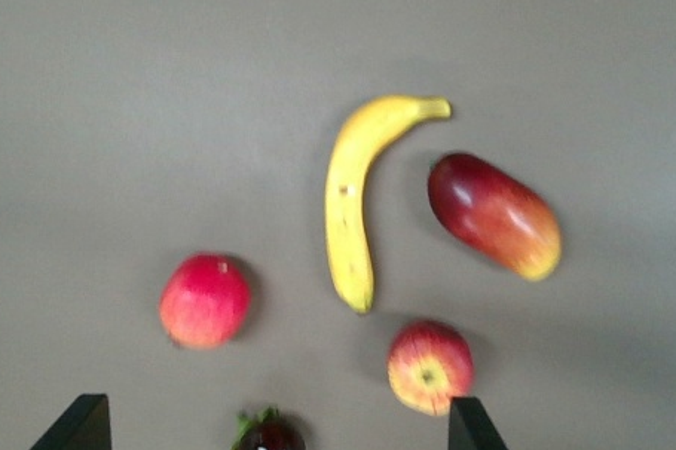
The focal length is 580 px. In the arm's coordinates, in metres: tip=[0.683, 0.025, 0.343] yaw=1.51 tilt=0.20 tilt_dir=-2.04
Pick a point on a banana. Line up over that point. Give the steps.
Banana: at (381, 121)
Where the gripper would land: (374, 277)
Error right in the picture ≈ 0.008 m
Error up in the picture ≈ 0.130 m
Picture right, in the arm's axes = (cos(yaw), sin(yaw)) = (cos(1.51), sin(1.51)) = (0.061, 0.998)
Picture up, in the arm's axes = (-sin(yaw), cos(yaw)) = (-0.998, 0.061)
Move = error right × picture right + error up × picture up = 0.008 × (0.061, 0.998) + 0.130 × (-0.998, 0.061) = (-0.129, 0.016) m
Goal = tip + move = (0.683, 0.025) + (-0.129, 0.016) = (0.554, 0.041) m
Length of the move = √((-0.129)² + 0.016²) = 0.130 m
Lined up before moving (within 0.02 m)? 0.130 ≥ 0.02, so no
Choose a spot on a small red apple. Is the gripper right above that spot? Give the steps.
Small red apple: at (207, 294)
Where the gripper would land: (374, 277)
Error right in the picture ≈ -0.135 m
Error up in the picture ≈ -0.011 m
Picture right, in the arm's axes = (cos(yaw), sin(yaw)) = (cos(1.51), sin(1.51)) = (0.061, 0.998)
Picture up, in the arm's axes = (-sin(yaw), cos(yaw)) = (-0.998, 0.061)
Move = error right × picture right + error up × picture up = -0.135 × (0.061, 0.998) + (-0.011) × (-0.998, 0.061) = (0.003, -0.135) m
Goal = tip + move = (0.683, 0.025) + (0.003, -0.135) = (0.686, -0.110) m
Length of the move = √(0.003² + (-0.135)²) = 0.135 m
Lined up (within 0.02 m)? 0.135 ≥ 0.02, so no
